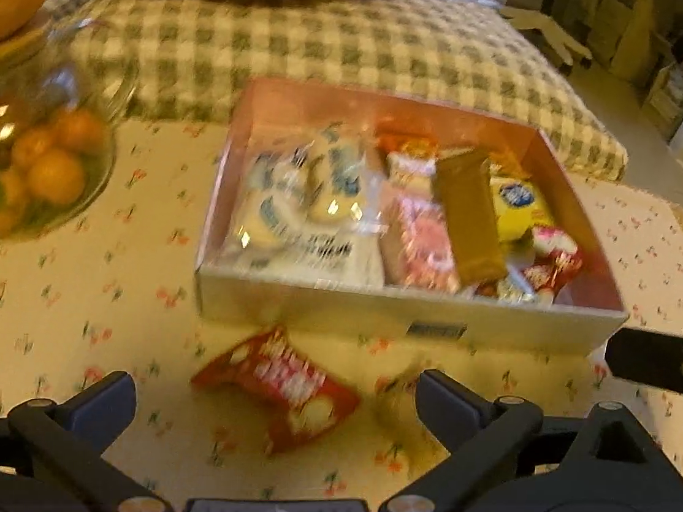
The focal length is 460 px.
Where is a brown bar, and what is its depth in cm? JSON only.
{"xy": [469, 214], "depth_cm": 26.8}
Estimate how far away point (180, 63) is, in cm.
33.6
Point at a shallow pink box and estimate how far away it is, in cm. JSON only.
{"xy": [408, 309], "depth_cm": 21.6}
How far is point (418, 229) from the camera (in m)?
0.257
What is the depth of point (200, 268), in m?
0.210
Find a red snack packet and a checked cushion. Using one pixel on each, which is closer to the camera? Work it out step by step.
Red snack packet: at (279, 392), depth: about 19.3 cm
Checked cushion: at (310, 37), depth: about 34.9 cm
Comparison: 19.3 < 34.9
Answer: red snack packet
